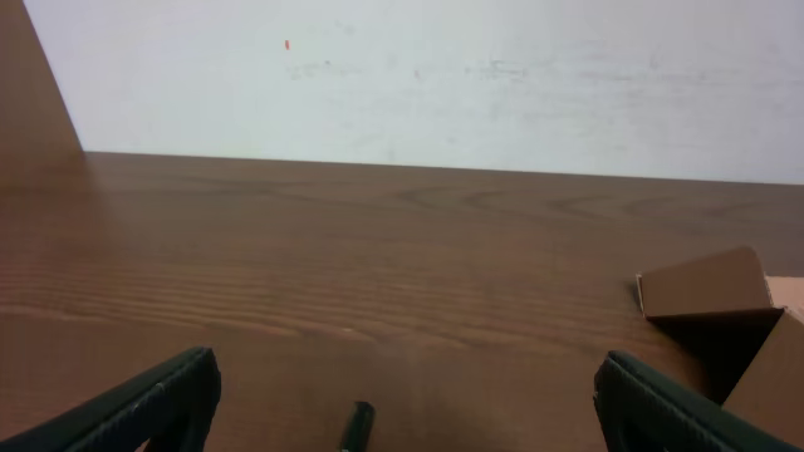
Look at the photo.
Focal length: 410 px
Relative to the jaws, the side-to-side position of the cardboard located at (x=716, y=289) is 21 cm to the right.
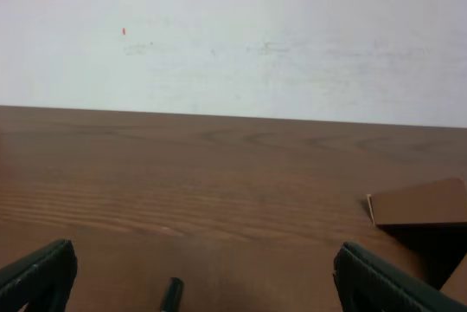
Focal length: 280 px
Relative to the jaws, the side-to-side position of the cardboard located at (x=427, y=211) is 21 cm to the right.
